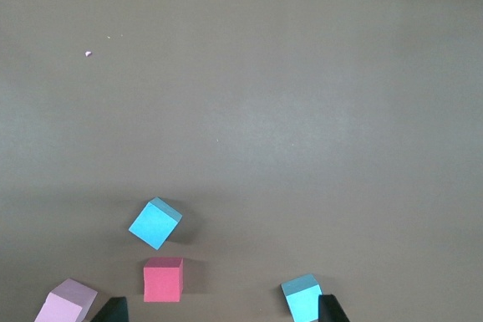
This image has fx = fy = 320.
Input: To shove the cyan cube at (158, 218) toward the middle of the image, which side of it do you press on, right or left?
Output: left
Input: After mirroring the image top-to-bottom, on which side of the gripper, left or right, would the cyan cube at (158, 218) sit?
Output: left
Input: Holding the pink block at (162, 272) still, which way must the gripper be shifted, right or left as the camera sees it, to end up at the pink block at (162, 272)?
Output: left
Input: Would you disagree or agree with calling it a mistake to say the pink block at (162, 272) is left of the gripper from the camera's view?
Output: disagree
